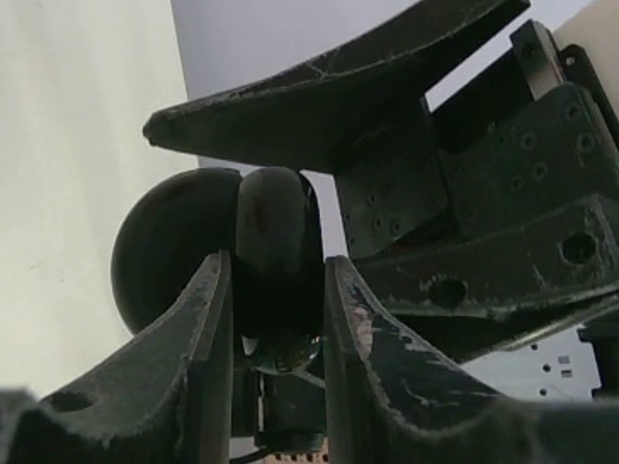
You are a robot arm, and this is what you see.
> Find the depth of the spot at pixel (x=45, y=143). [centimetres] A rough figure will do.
37cm
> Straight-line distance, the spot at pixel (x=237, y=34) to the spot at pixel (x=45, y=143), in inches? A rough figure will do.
16in
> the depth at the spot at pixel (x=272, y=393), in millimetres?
537mm
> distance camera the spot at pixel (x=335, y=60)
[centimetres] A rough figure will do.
20cm
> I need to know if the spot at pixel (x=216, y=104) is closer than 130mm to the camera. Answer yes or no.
no
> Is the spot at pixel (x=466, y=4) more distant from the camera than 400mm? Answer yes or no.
no
